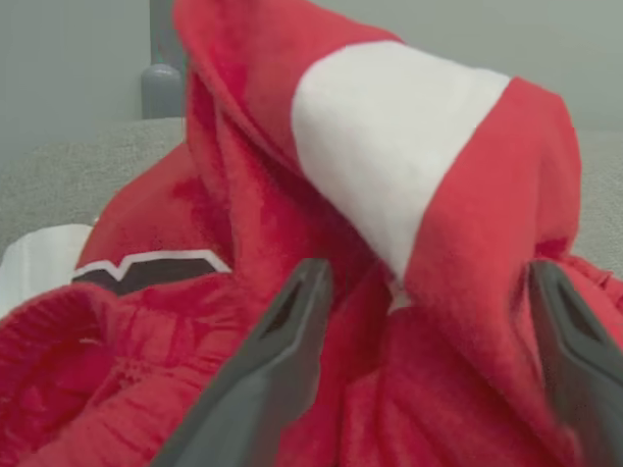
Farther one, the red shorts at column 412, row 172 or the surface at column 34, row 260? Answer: The surface at column 34, row 260.
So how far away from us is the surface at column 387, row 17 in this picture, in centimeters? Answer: About 55.2 cm.
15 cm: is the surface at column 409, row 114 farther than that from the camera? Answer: No.
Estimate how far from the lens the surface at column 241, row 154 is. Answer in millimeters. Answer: About 129 mm.
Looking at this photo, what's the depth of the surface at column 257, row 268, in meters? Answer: About 0.121 m.
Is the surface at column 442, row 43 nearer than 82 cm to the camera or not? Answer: Yes.
